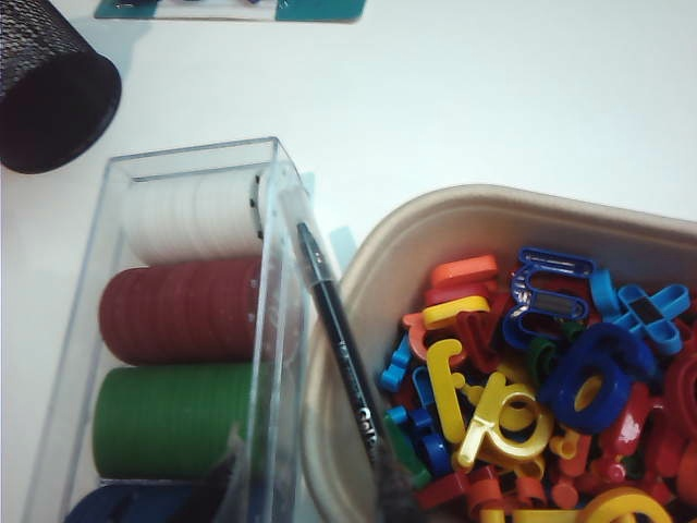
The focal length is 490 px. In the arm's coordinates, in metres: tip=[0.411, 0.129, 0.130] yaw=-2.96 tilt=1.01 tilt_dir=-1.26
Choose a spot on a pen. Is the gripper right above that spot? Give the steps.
Pen: pixel (339, 339)
Going straight down, the gripper lands at: (360, 468)
Offset right in the image: about -0.002 m
Offset up in the image: about 0.032 m
Image right, in the arm's axes = (cos(yaw), sin(yaw)) = (cos(-2.96), sin(-2.96)) = (-0.984, -0.181)
Image up, in the arm's axes = (-sin(yaw), cos(yaw)) = (0.181, -0.984)
Move = offset right * image right + offset up * image up = -0.002 * (-0.984, -0.181) + 0.032 * (0.181, -0.984) = (0.008, -0.031) m
New position = tip + move = (0.411, 0.129) + (0.008, -0.031) = (0.419, 0.098) m
Length of the move = sqrt(0.008^2 + (-0.031)^2) = 0.032 m
Lined up (within 0.02 m)? 0.032 >= 0.02, so no
